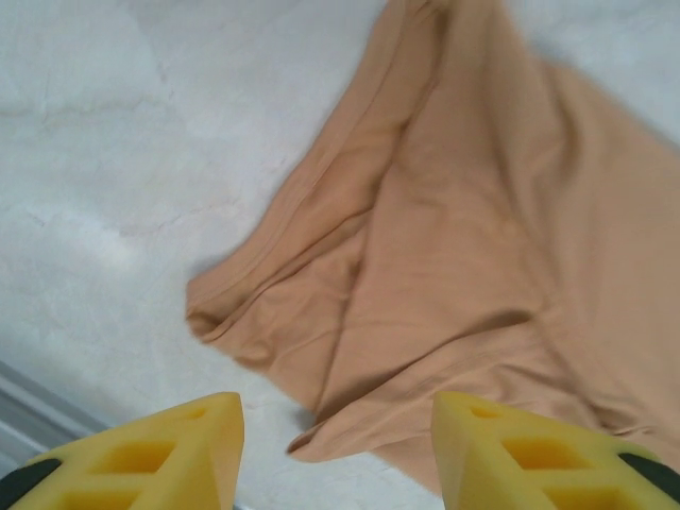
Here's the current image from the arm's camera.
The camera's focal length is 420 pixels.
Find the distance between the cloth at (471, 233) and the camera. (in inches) The camera sees the cloth at a depth of 8.3 inches.
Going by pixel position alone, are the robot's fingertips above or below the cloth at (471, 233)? The robot's fingertips appear below the cloth at (471, 233) in the shot.
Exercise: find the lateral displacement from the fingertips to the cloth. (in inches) The TCP must translate sideways to align with the cloth, by 2.7 inches to the right.
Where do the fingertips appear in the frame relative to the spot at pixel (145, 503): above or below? The fingertips appear above the spot at pixel (145, 503) in the frame.
